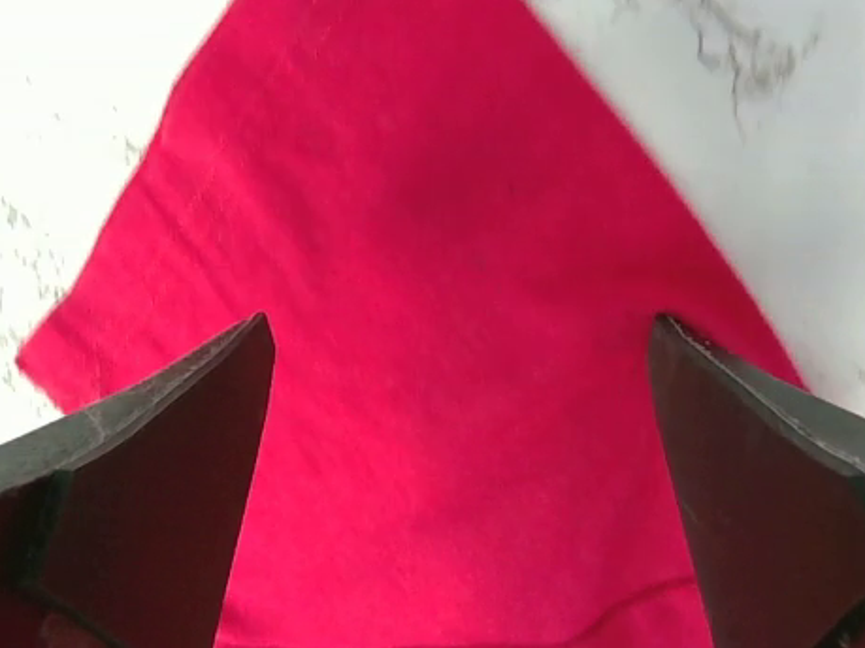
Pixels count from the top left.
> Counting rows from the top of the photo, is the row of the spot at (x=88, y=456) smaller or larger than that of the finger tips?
larger
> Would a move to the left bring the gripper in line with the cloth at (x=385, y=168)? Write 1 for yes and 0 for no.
1
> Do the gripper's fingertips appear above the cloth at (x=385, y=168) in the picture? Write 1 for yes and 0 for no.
0
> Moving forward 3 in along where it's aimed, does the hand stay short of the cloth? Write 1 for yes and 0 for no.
0
